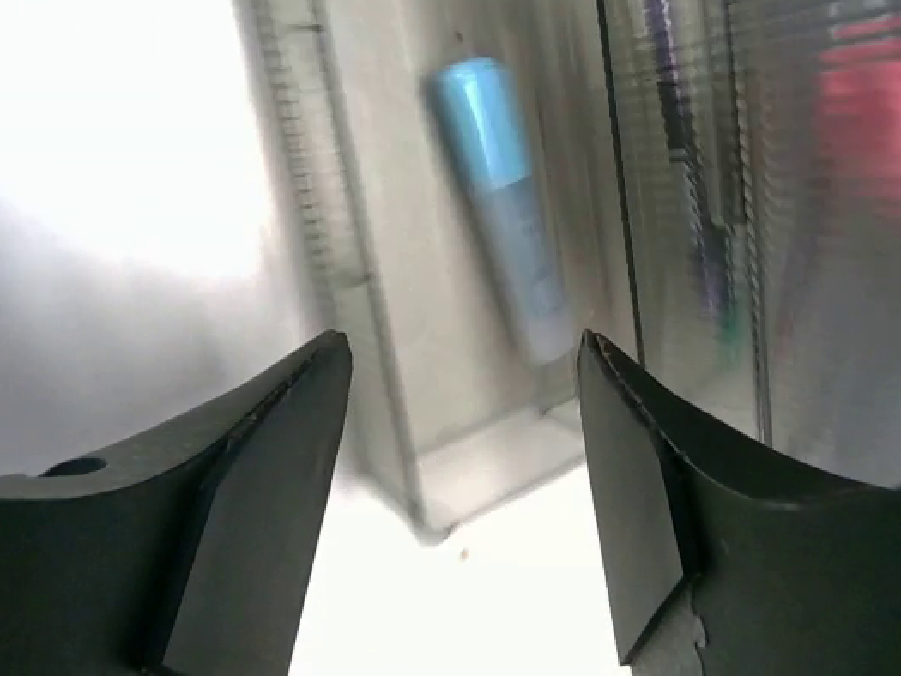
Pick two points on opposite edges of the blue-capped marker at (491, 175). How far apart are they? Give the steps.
Physical size ≈ 12.2 cm
Opposite edges: (463, 60), (539, 366)
Apparent size = √((539 − 463)² + (366 − 60)²) = 315 px
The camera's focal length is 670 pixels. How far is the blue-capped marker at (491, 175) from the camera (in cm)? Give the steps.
Distance from the camera = focal length × physical size ÷ apparent size = 670 × 12.2 ÷ 315 = 25.9 cm
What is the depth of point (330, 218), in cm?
23.6
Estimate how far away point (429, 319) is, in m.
0.261
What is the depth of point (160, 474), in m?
0.072
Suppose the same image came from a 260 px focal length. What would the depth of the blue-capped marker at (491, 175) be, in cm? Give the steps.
Distance from the camera = focal length × physical size ÷ apparent size = 260 × 12.2 ÷ 315 = 10.1 cm
